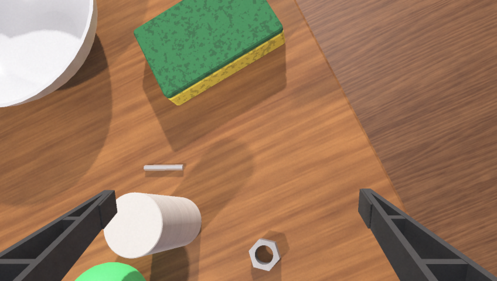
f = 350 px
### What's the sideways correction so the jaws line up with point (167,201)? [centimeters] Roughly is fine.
Left 5 centimeters.

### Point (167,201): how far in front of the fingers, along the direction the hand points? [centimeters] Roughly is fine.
6 centimeters.

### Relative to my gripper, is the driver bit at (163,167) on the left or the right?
Left.

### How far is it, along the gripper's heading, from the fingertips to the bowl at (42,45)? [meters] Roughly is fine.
0.19 meters.

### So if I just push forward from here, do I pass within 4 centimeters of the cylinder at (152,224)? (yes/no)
No.

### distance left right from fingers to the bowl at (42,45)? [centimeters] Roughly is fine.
Left 19 centimeters.

